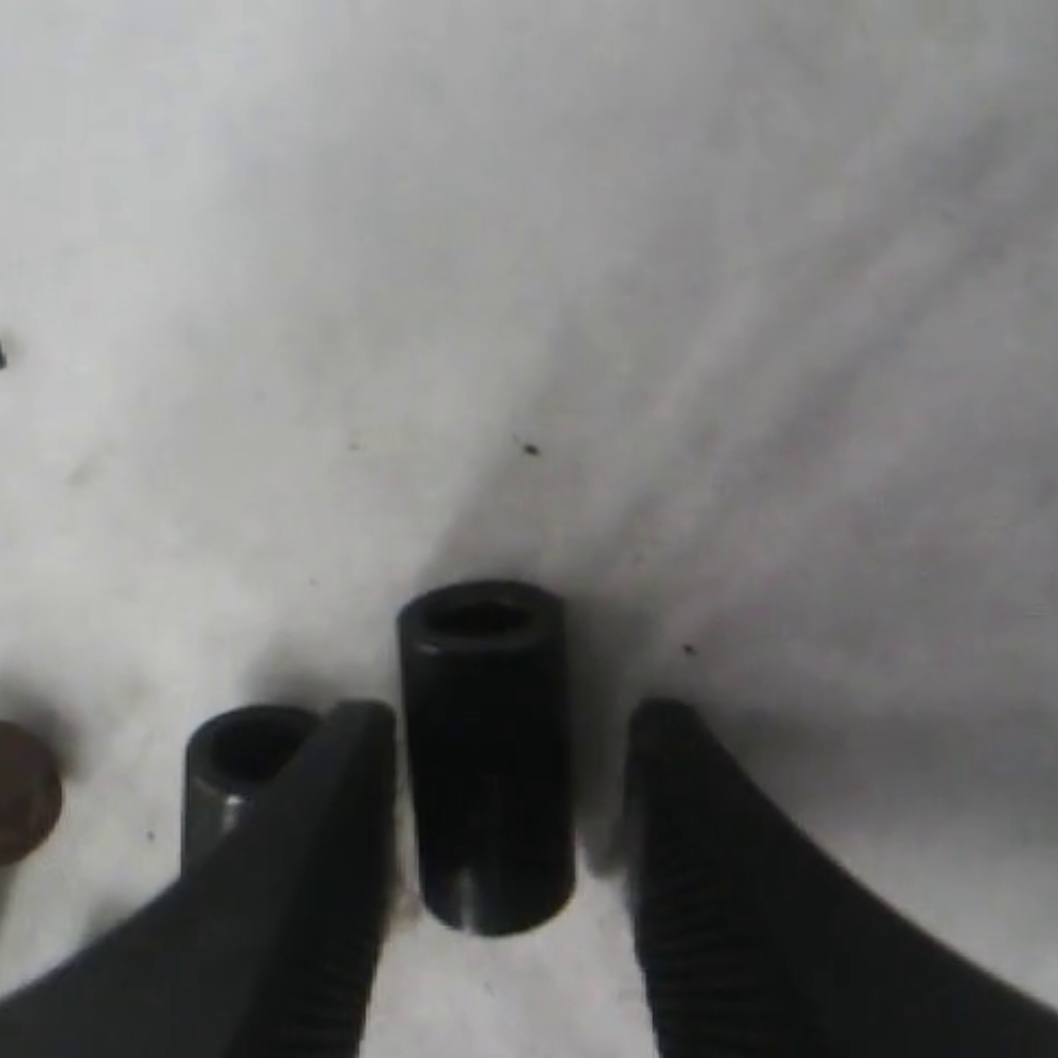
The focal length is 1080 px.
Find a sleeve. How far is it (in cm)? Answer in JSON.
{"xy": [488, 761], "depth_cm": 11.3}
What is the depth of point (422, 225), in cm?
11.4
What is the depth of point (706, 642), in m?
0.12
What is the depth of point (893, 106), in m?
0.10
